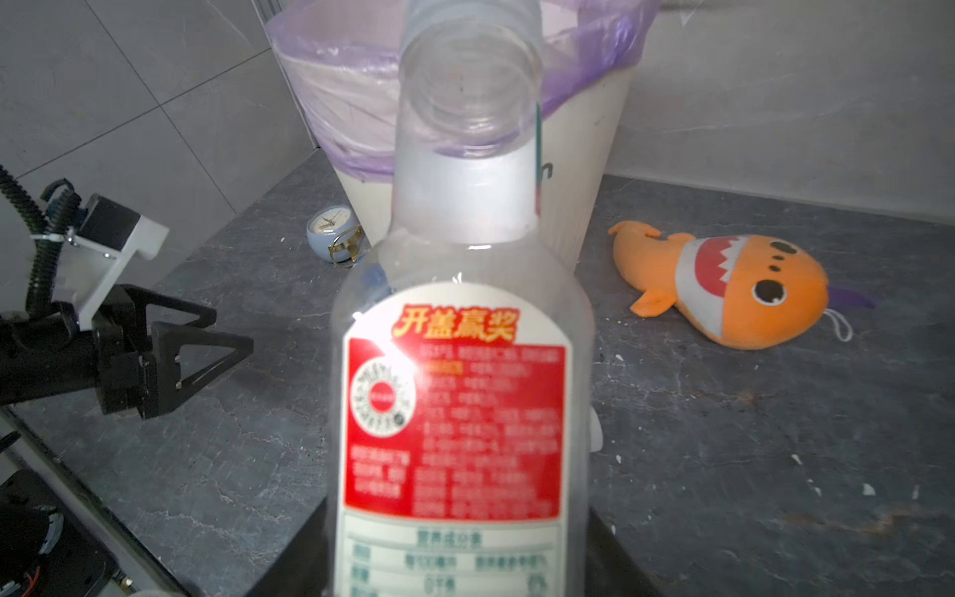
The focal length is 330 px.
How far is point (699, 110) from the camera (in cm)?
49.5
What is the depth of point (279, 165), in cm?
80.3
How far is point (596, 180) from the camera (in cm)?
25.7
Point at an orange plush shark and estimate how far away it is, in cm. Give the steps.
Location: (744, 284)
Edges: (710, 338), (722, 237)
Apparent size = √((722 - 710)² + (338 - 237)²) = 102 px
Real size ≈ 9.9 cm
Distance from the camera = focal length · real size / apparent size = 330 · 9.9 / 102 = 32.0 cm
